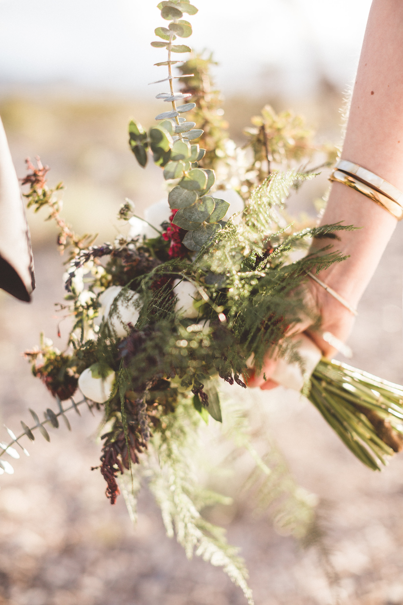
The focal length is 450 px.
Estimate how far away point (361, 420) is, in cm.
58.0
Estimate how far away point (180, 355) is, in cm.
36.7
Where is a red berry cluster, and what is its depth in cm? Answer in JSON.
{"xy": [175, 239], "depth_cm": 44.8}
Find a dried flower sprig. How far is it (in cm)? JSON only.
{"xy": [54, 204], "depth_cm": 49.2}
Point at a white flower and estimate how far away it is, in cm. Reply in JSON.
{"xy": [121, 309], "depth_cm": 43.8}
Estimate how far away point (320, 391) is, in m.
0.579
